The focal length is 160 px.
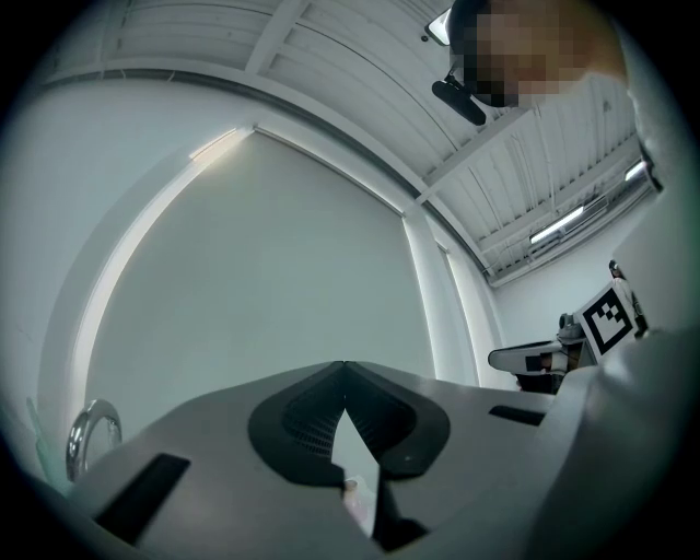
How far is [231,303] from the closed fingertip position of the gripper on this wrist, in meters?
0.489

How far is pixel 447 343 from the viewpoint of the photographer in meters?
0.938

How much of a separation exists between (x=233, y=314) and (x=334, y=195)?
956 millimetres

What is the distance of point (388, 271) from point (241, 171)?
101.5cm

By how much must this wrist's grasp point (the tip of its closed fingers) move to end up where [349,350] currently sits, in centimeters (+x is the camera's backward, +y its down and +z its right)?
(-51.1, 22.3, -0.8)

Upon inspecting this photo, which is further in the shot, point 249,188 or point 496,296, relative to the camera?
point 496,296

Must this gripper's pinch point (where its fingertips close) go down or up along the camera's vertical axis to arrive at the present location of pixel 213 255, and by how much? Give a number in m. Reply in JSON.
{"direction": "up", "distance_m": 0.137}

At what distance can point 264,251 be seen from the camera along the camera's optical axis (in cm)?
57.7

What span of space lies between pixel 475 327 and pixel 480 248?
1659 millimetres

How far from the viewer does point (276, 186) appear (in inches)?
29.73

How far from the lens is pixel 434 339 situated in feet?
3.326

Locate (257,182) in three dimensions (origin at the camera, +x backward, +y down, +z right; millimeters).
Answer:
(-690, -494, -459)

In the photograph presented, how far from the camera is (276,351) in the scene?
45.9 cm

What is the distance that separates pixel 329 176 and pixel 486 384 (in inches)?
98.45

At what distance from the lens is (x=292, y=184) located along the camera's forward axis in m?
0.839

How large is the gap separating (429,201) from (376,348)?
6.172ft

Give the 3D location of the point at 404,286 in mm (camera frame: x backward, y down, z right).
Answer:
(-1085, 37, 371)

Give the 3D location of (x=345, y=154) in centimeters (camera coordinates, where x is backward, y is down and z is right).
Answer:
(-113.2, -101.1, -3.4)

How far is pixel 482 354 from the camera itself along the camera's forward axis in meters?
1.424

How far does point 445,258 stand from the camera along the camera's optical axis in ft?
6.756

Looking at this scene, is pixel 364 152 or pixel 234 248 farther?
pixel 364 152

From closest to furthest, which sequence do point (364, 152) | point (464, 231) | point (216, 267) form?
point (216, 267) < point (364, 152) < point (464, 231)

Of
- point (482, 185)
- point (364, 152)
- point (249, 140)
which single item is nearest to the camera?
point (249, 140)

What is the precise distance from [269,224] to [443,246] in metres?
2.220

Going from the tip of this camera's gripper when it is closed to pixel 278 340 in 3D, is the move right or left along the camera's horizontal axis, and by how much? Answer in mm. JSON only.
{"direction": "left", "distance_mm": 231}

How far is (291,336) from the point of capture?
1.672 feet

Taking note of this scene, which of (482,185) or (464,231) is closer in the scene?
(482,185)
